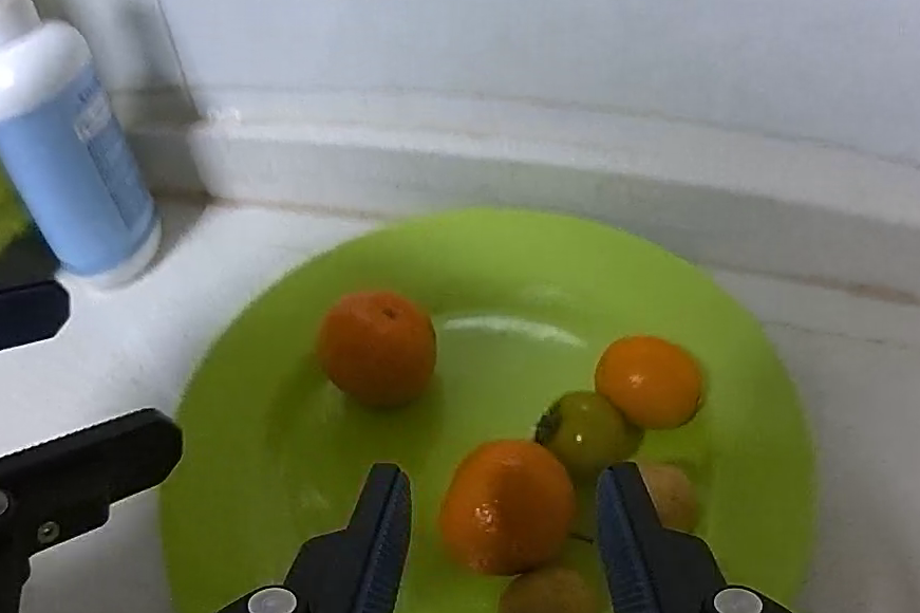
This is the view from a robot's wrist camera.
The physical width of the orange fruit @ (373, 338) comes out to 1.7 inches.
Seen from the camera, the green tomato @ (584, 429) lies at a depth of 7.6 inches.
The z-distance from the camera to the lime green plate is 10.1 inches.
